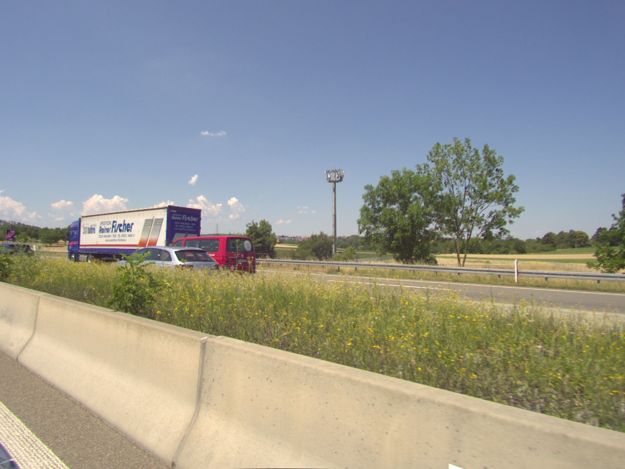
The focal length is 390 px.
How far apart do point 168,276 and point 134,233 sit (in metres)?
22.5

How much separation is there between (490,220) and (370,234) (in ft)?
25.4

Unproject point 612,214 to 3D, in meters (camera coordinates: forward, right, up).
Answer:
(20.89, 15.10, 1.00)

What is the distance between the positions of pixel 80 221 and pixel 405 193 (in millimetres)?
26982

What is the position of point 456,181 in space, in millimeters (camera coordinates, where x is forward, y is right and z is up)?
(26795, 9530, 3426)

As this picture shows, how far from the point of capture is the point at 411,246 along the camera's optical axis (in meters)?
26.6

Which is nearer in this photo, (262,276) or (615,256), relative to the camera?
(262,276)

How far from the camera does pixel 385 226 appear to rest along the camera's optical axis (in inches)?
1164

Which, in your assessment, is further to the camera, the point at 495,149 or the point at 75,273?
the point at 495,149

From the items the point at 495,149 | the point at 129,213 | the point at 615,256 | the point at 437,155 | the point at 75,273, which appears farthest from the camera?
the point at 129,213

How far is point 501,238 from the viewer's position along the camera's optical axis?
79.7 ft

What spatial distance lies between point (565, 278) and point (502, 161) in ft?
24.2

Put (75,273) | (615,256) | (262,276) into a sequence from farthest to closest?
(615,256) > (75,273) > (262,276)

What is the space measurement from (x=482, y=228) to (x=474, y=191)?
3.60 meters

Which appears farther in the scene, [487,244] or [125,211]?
[125,211]

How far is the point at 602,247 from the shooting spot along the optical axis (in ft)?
68.3

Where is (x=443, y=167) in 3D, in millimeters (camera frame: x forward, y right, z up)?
(25073, 8166, 4045)

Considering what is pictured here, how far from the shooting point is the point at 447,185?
2709 centimetres

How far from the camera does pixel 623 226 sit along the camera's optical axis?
20.0 meters

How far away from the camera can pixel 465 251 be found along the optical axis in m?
25.0

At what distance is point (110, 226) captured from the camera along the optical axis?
28.7 meters

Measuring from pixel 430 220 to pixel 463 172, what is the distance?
165 inches

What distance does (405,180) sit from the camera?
27.0 metres
